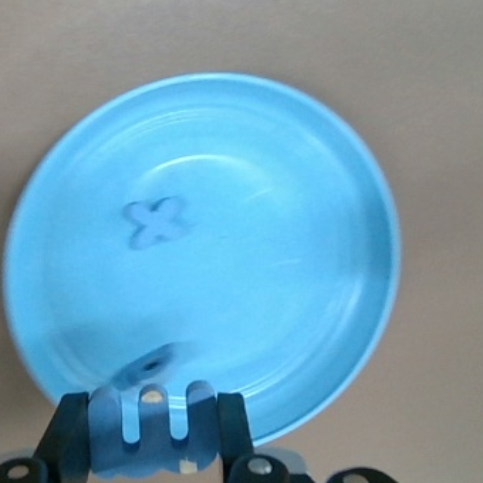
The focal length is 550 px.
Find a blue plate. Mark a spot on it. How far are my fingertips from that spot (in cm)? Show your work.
Where the fingertips would meet: pixel (151, 422), depth ≈ 16.4 cm
Blue plate: pixel (205, 235), depth ≈ 28.7 cm
Forward = object depth - fingertip depth = 28.7 - 16.4 = 12.3 cm
Right of the fingertips ≈ 2.0 cm
Down from the fingertips ≈ -5.3 cm
Straight-line distance = sqrt(forward^2 + right^2 + down^2) = sqrt(12.3^2 + 2.0^2 + (-5.3)^2) = 13.5 cm
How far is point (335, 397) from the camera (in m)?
0.296
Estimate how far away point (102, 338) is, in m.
0.287
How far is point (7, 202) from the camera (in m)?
0.269
